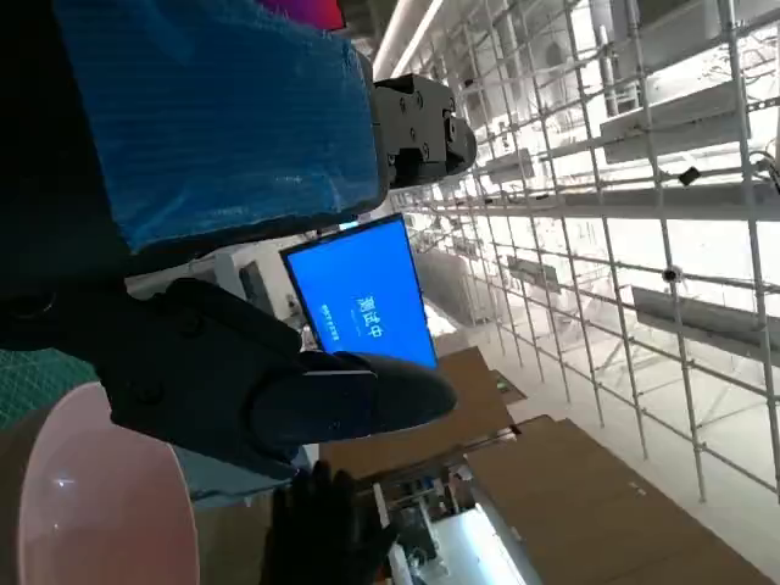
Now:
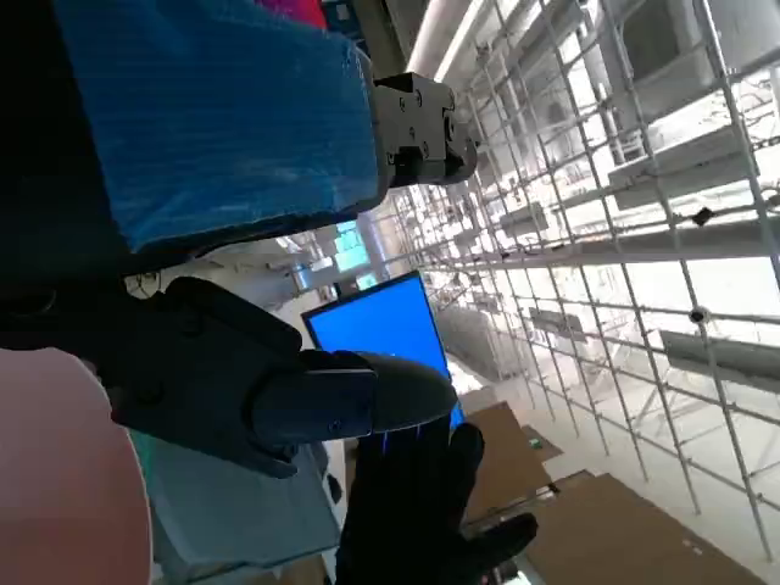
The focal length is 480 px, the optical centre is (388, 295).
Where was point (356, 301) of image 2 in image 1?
[336, 241]
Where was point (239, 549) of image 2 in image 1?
[210, 479]
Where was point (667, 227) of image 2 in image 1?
[652, 184]
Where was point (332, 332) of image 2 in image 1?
[311, 271]
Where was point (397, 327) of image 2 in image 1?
[377, 270]
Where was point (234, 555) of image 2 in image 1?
[205, 484]
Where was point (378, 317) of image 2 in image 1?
[358, 259]
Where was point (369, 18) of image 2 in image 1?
out of view
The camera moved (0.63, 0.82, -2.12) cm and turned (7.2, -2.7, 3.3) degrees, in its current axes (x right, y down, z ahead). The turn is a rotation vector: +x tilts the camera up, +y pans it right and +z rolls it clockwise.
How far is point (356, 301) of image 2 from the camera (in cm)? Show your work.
In image 1: (336, 241)
Lens distortion: small
Corrected for the turn = (336, 241) rotated by (-7.2, 2.7, -3.3) degrees = (358, 304)
Disparity in y = 304 − 301 = 3 px, too small to triangulate
Depth by eye ≈ 135.0 cm
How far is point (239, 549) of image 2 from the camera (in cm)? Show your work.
In image 1: (210, 479)
Lens distortion: small
Corrected for the turn = (210, 479) rotated by (-7.2, 2.7, -3.3) degrees = (239, 558)
Disparity in y = 558 − 549 = 9 px, too small to triangulate
Depth by eye ≈ 106.9 cm
